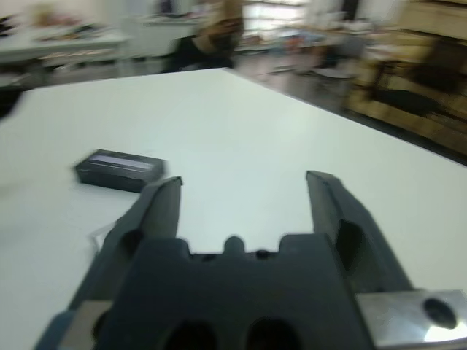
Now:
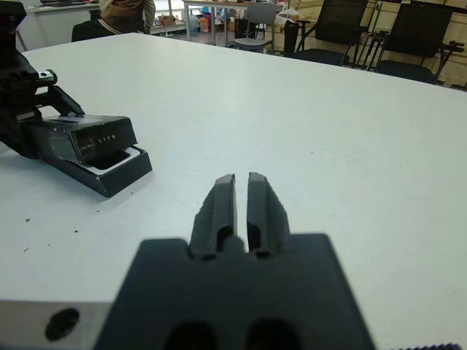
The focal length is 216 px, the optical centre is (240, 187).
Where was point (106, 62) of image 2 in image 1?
[186, 106]
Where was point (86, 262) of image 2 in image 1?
out of view
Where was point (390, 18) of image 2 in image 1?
out of view
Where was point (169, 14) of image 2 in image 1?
[256, 34]
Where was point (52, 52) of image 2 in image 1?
[144, 82]
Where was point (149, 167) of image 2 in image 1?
hidden
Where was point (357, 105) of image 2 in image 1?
[446, 224]
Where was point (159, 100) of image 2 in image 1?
[222, 174]
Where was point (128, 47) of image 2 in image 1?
[210, 87]
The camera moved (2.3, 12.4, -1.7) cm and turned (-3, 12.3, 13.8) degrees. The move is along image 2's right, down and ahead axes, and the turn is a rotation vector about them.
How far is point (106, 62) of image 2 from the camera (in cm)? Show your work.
Same point in image 1: (186, 106)
Lens distortion: small
With the camera's turn undone = (186, 106) rotated by (3, -12.3, -13.8) degrees = (110, 108)
Disparity in y = 108 - 62 = 46 px
Pixels from centre = 108 - 187 = -79 px
Depth = (focal length * move down - pixels from centre * move ahead) / disparity = (216 * 12.4 - (-79) * (-1.7)) / 46 = (2678.4 - 134.3) / 46 = 2544.1 / 46 = 55.3 cm
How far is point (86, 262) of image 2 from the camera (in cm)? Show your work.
Same point in image 1: out of view, so can't triangulate
Depth by eye ~ 14.1 cm
